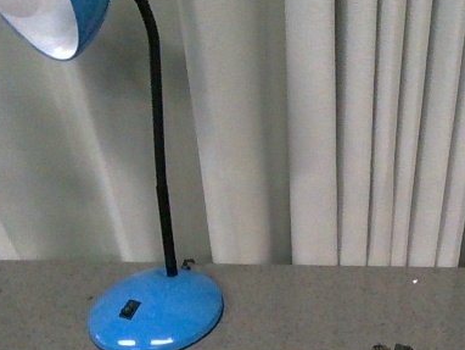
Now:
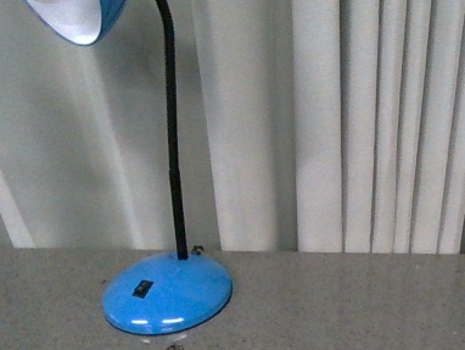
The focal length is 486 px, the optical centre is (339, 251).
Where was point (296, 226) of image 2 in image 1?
[290, 237]
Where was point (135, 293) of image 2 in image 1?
[122, 314]
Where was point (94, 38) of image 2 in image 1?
[72, 53]
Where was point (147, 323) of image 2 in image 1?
[135, 345]
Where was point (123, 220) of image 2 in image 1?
[111, 231]
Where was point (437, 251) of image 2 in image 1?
[435, 265]
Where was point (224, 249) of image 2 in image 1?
[216, 262]
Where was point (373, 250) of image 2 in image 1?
[369, 263]
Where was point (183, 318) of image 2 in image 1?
[172, 339]
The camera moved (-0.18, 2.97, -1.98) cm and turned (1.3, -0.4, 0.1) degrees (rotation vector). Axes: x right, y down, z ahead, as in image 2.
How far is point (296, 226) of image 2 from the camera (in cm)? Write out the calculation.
In image 1: (290, 237)
Lens distortion: small
With the camera's turn undone = (290, 237) rotated by (-1.3, 0.4, -0.1) degrees = (293, 248)
Shift in y = 248 - 226 = 22 px
Pixels from centre = 248 - 251 = -3 px
Depth = (focal length × move down - pixels from centre × move ahead) / shift = (486 × 2.97 - (-3) × (-1.98)) / 22 = (1443.42 - 5.94) / 22 = 1437.48 / 22 = 65.3 cm
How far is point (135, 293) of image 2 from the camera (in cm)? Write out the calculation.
In image 1: (122, 314)
Lens distortion: small
With the camera's turn undone = (122, 314) rotated by (-1.3, 0.4, -0.1) degrees = (125, 325)
Shift in y = 325 - 293 = 32 px
Pixels from centre = 325 - 251 = 74 px
Depth = (focal length × move down - pixels from centre × move ahead) / shift = (486 × 2.97 - 74 × (-1.98)) / 32 = (1443.42 - (-146.52)) / 32 = 1589.94 / 32 = 49.7 cm
